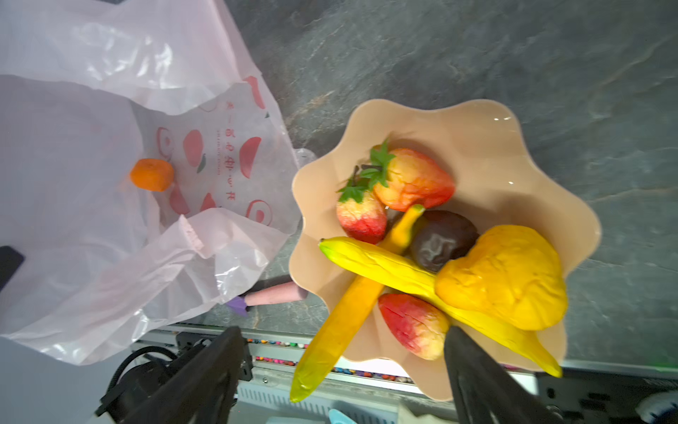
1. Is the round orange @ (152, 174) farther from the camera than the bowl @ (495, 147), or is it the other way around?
the round orange
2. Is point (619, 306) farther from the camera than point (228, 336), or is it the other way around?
point (619, 306)
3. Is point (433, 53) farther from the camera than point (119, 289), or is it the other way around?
point (433, 53)
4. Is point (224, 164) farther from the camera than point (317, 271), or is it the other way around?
point (224, 164)
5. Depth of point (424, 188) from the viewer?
207 millimeters
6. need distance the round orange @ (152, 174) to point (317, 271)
327 millimeters
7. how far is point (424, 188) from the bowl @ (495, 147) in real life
61 millimeters
